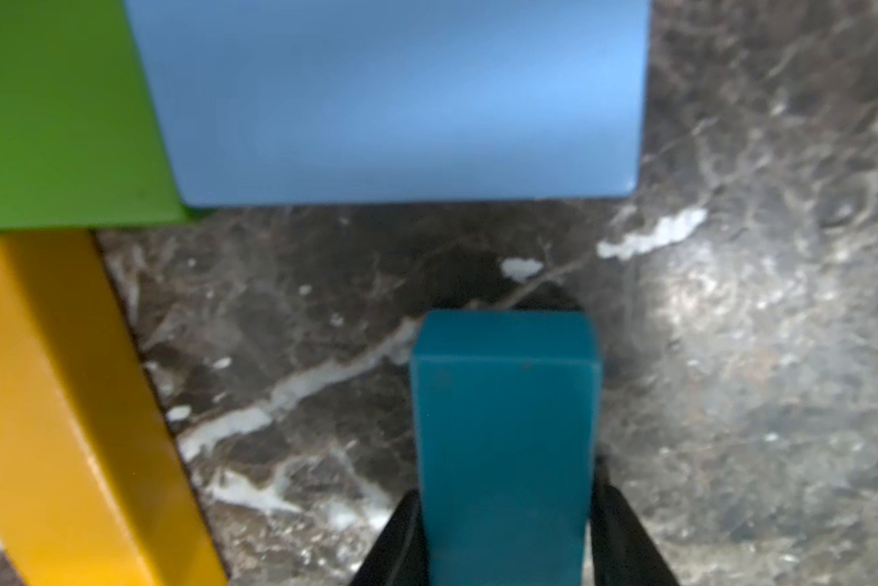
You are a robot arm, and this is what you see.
Question: Compared with the jaws, is the green block at x=7, y=98 on the left or the right?
Answer: left

Question: To point the jaws dead-on at the light blue block at x=395, y=64, how much should they move horizontally and vertically in the end effector's frame, in centimetres? No need to be exact. Just the number. Count right and down as positive.
Answer: -1, -8

Question: Along the tool's up/down axis, how far is the green block at x=7, y=98 from the gripper's pointing line, in centimetres? No need to be exact. Just the number. Positive means down.
Answer: -8

